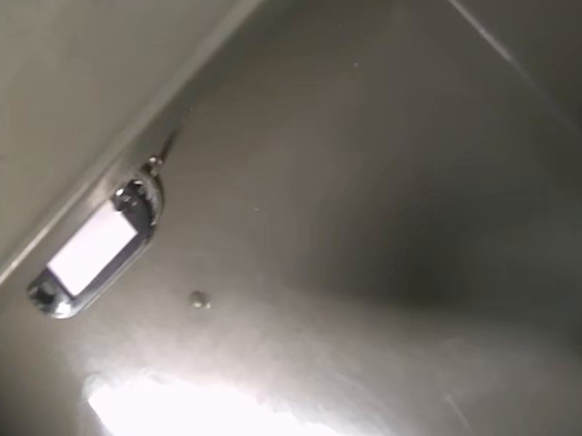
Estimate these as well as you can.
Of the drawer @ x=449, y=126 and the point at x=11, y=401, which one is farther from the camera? I'd go with the point at x=11, y=401.
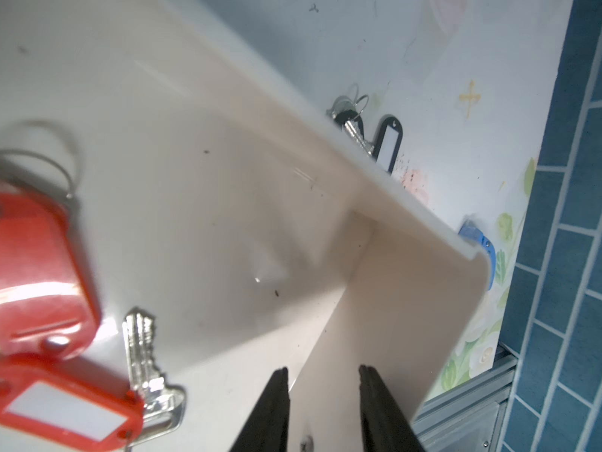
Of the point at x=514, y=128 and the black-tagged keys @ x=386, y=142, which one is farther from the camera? I'd go with the point at x=514, y=128.
